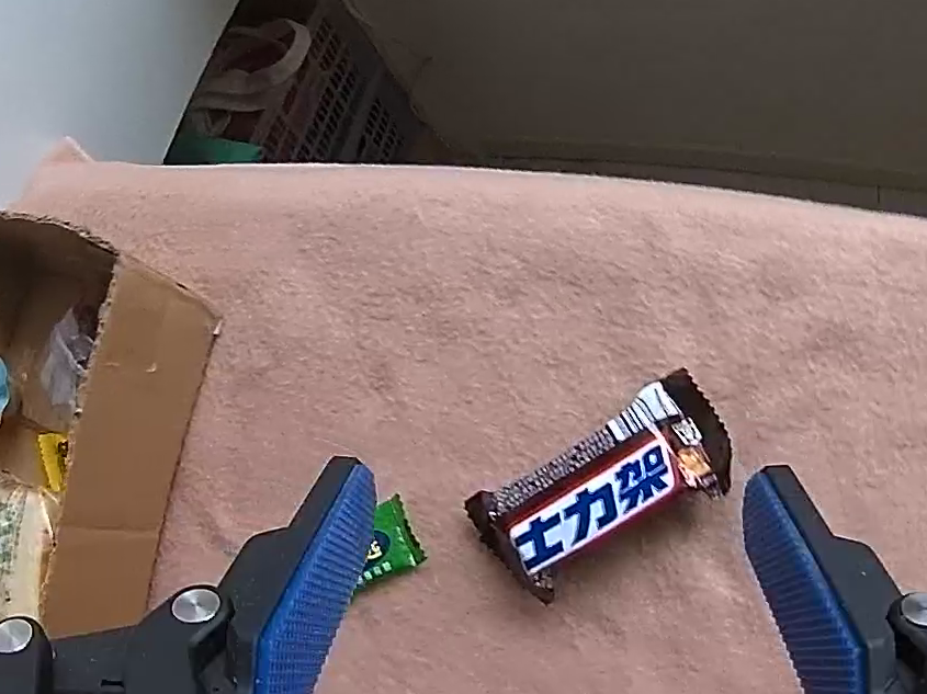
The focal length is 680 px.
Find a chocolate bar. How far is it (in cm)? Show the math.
Pixel: (668, 445)
Opposite edges: (498, 556), (717, 418)
Span in pixels = sqrt((717 - 498)^2 + (556 - 418)^2) = 259 px
True span: about 7.8 cm
Distance = focal length * true span / span in pixels = 680 * 7.8 / 259 = 20.5 cm
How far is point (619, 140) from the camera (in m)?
0.985
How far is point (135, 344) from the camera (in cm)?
21.1
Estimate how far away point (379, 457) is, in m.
0.225
